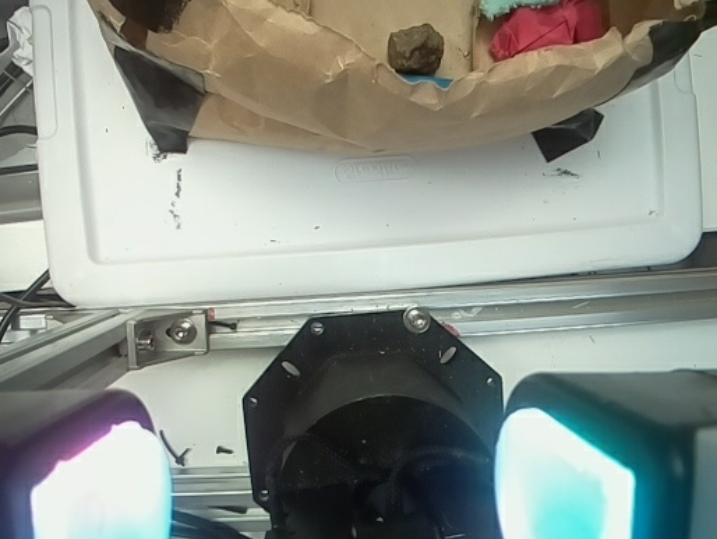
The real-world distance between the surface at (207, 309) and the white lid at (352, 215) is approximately 11.0 centimeters.
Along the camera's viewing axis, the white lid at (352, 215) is 28.9 centimeters out.
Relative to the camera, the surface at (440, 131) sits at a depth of 17.9 centimeters.
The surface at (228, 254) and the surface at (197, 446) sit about 14.2 centimeters from each other.
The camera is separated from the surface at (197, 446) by 31.9 centimeters.
